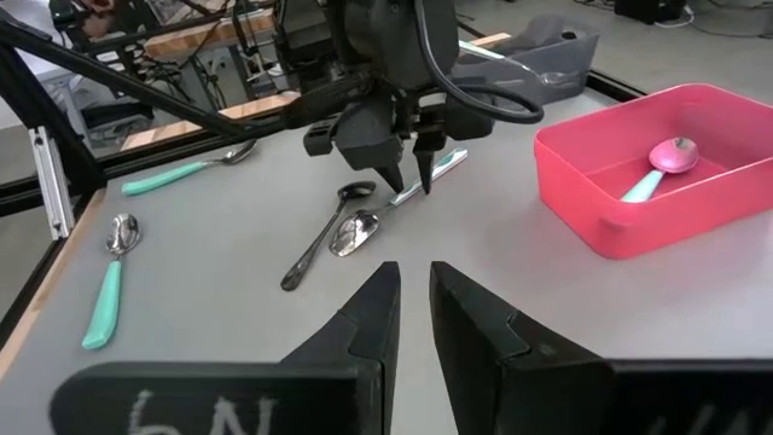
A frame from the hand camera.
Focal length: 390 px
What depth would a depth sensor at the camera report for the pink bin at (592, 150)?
Approx. 15.1 inches.
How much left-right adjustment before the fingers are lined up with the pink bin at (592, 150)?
7.6 inches right.
